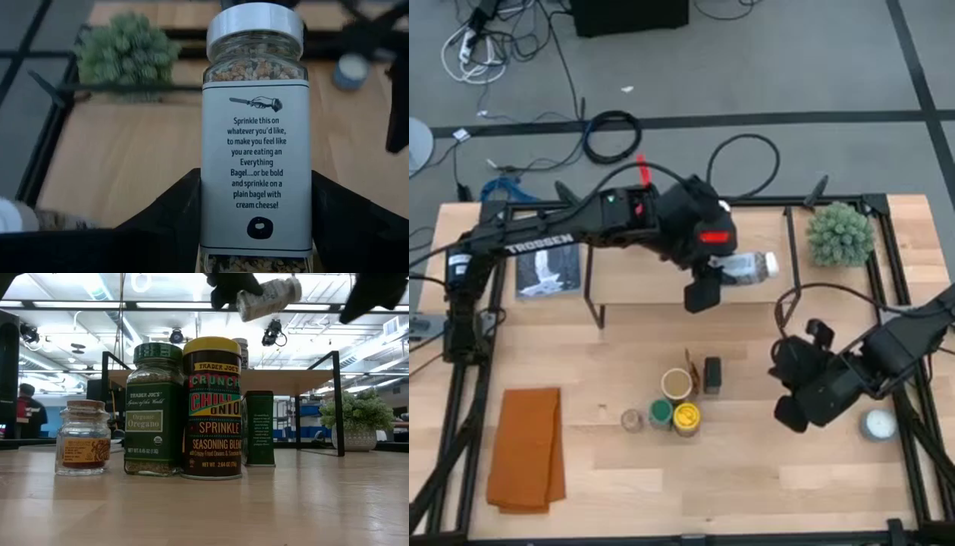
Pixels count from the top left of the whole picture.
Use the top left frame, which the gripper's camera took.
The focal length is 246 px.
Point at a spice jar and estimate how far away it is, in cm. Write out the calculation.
Position in the image: (254, 114)
Endpoints: (201, 137), (310, 137)
Size in pixels = 310 − 201 = 109 px
Real size ≈ 4.1 cm
Depth = focal length × real size ÷ size in pixels = 246 × 4.1 ÷ 109 = 9.3 cm
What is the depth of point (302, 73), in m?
0.096
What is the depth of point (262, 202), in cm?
8.8
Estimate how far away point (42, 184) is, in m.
0.379
